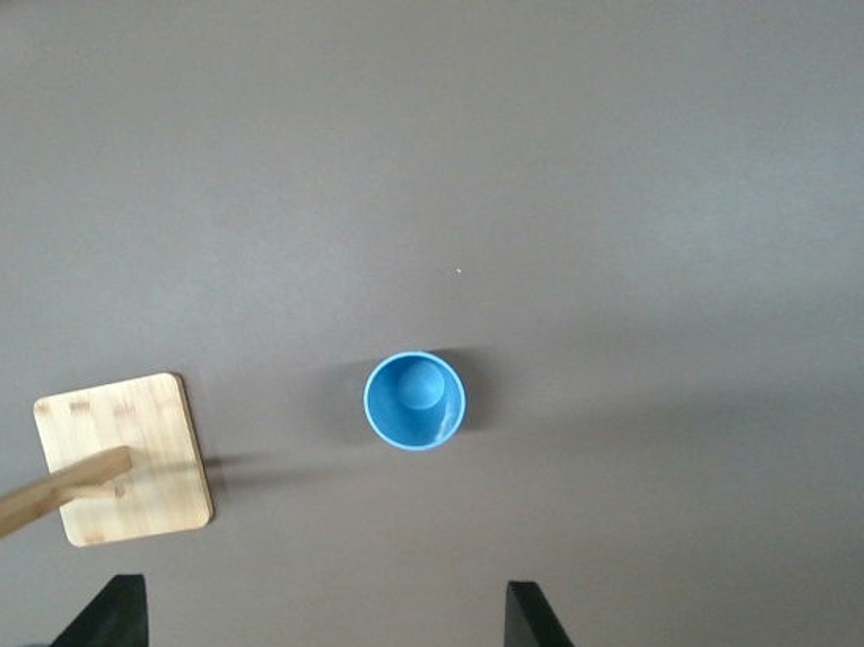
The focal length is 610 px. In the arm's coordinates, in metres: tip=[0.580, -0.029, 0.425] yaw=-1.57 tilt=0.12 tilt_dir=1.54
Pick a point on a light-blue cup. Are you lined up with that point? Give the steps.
Light-blue cup: pixel (414, 394)
Spot straight below the gripper: (407, 412)
Error right in the image ≈ 0.006 m
Error up in the image ≈ 0.016 m
Image right, in the arm's axes = (cos(yaw), sin(yaw)) = (cos(-1.57), sin(-1.57)) = (0.001, -1.000)
Image up, in the arm's axes = (-sin(yaw), cos(yaw)) = (1.000, 0.001)
Move = error right × image right + error up × image up = 0.006 × (0.001, -1.000) + 0.016 × (1.000, 0.001) = (0.016, -0.006) m
New position = tip + move = (0.580, -0.029) + (0.016, -0.006) = (0.596, -0.035) m
Distance to move = √(0.016² + (-0.006)²) = 0.017 m
Lined up (within 0.02 m)? 0.017 < 0.02, so yes
